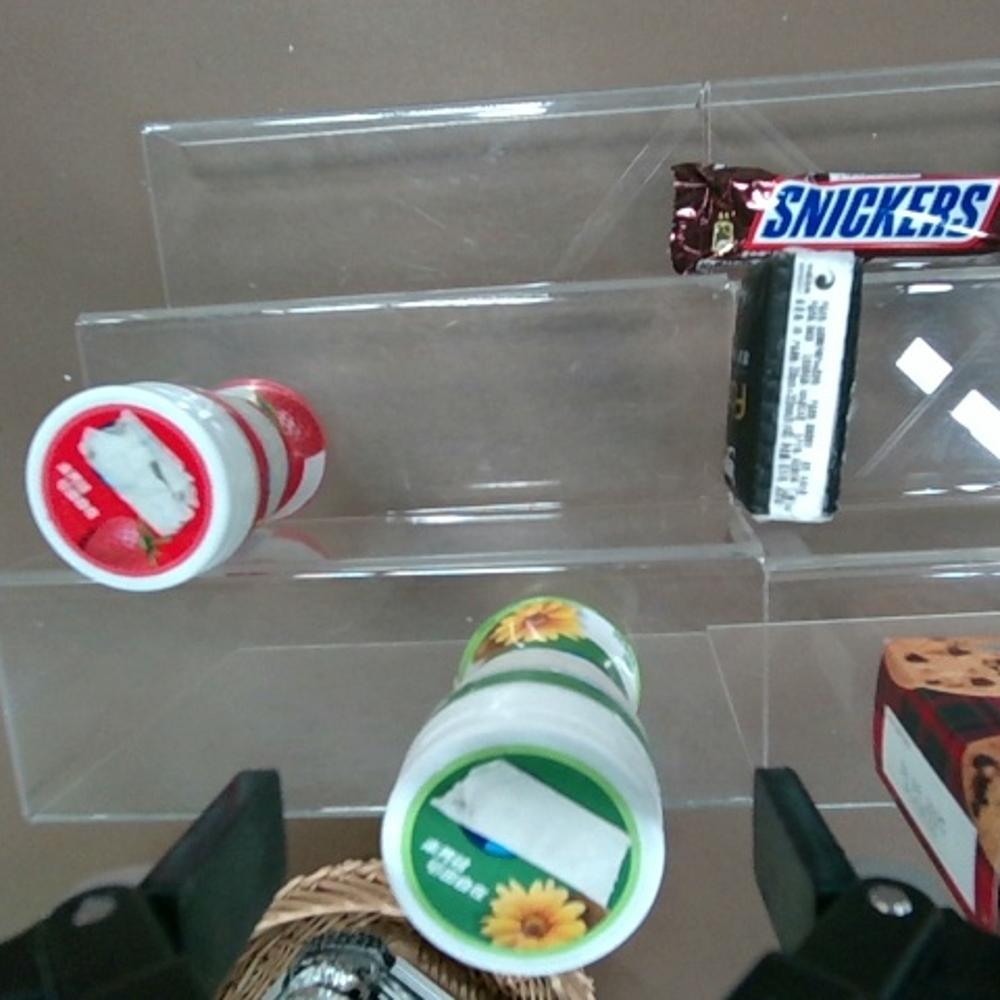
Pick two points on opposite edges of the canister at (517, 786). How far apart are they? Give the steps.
Actual size: about 5.0 cm
Opposite edges: (394, 786), (659, 786)
Apparent size = 659 - 394 = 265 px
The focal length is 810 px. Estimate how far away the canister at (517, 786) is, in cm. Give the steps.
Distance from the camera = focal length * actual size / apparent size = 810 * 5.0 / 265 = 15.3 cm
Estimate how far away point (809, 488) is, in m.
0.227
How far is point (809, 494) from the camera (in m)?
0.227
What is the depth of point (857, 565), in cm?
22.5
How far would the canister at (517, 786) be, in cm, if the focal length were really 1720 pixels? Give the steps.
Distance from the camera = focal length * actual size / apparent size = 1720 * 5.0 / 265 = 32.5 cm
